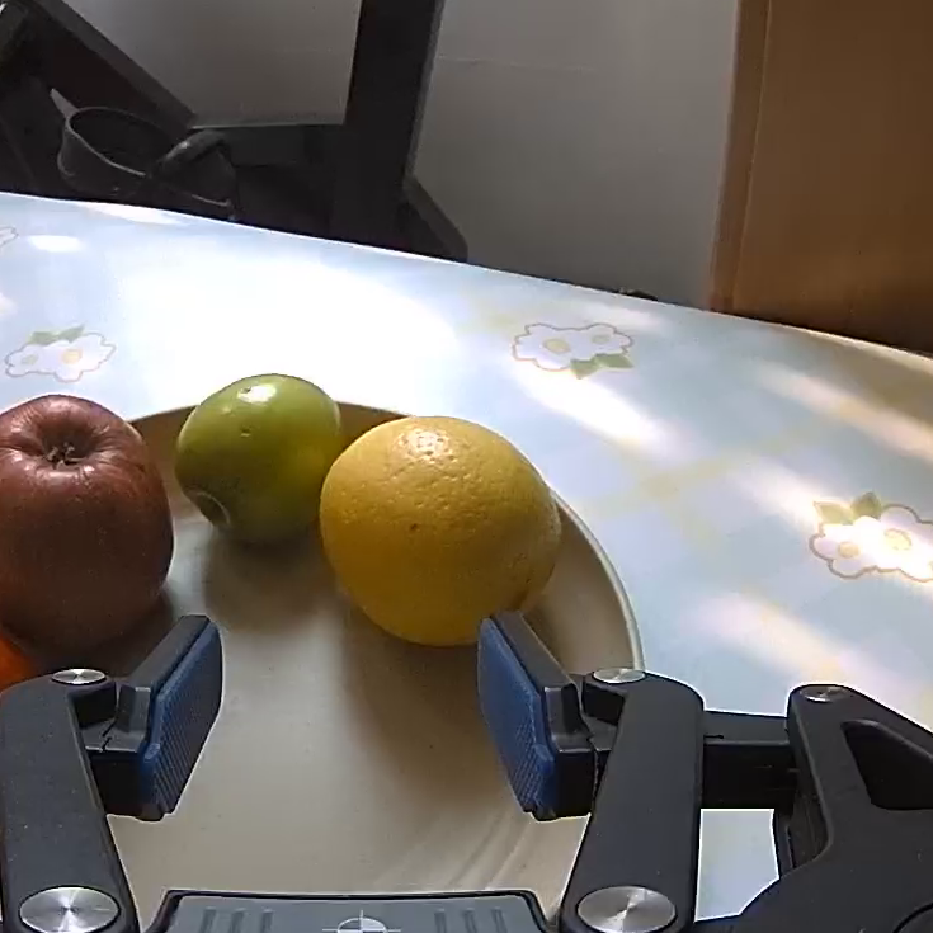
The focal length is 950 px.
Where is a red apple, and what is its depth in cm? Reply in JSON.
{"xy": [56, 528], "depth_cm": 21.7}
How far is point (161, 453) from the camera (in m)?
0.282
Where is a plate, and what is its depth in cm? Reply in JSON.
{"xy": [342, 752], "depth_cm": 21.7}
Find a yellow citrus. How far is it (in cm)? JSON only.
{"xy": [432, 528], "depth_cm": 21.3}
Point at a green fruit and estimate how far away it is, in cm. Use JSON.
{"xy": [259, 458], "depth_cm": 25.1}
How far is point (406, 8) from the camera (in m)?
0.681
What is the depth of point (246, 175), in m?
0.805
